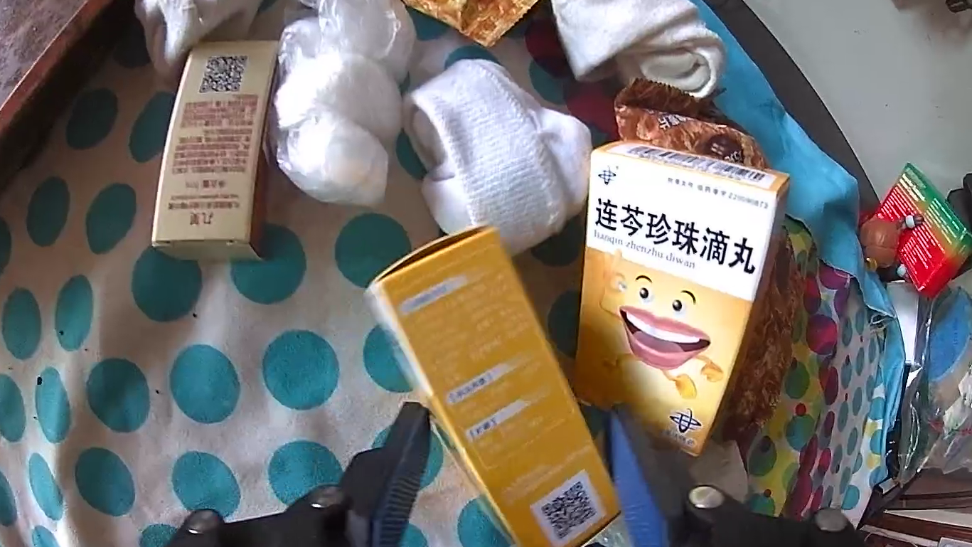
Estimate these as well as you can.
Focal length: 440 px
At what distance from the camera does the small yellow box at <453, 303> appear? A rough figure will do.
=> 9cm
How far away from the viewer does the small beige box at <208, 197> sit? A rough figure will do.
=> 9cm
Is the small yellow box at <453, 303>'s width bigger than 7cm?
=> no
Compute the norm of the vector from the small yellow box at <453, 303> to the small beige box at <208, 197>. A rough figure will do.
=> 7cm
